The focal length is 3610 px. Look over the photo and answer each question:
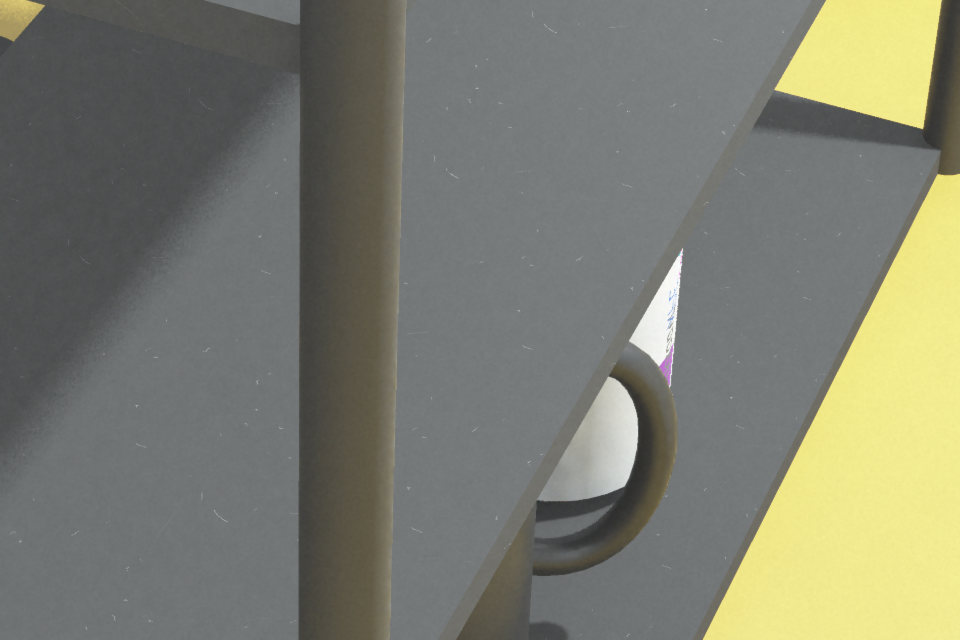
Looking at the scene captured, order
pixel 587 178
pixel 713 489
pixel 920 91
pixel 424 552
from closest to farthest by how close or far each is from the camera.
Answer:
pixel 424 552 → pixel 587 178 → pixel 713 489 → pixel 920 91

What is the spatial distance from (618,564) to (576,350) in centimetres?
20.8

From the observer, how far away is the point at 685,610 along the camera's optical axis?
946mm

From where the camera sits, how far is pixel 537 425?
742 mm

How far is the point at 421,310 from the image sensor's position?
768 millimetres

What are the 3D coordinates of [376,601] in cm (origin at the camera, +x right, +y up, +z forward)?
(-1.8, -4.8, 61.9)

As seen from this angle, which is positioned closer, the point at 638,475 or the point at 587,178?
the point at 587,178

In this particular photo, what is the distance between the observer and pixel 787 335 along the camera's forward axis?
3.388ft

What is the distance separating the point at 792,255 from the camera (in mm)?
1060

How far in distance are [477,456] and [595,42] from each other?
147mm

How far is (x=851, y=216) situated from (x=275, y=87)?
295mm

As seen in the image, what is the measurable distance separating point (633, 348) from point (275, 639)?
21.0cm

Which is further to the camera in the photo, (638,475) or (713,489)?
(713,489)

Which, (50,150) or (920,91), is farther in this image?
(920,91)

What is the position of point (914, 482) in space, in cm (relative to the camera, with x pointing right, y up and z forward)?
(12.1, -4.5, 100.1)

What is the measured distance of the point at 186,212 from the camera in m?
0.791

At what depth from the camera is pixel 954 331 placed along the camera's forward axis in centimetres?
105.1

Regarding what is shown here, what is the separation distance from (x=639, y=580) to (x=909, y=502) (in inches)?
3.47

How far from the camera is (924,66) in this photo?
115.0cm

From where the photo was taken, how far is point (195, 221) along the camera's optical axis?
0.789m

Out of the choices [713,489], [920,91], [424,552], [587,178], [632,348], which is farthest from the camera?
[920,91]

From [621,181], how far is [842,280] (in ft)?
0.850

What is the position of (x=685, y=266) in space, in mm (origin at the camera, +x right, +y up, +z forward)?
(60, 16, 1055)
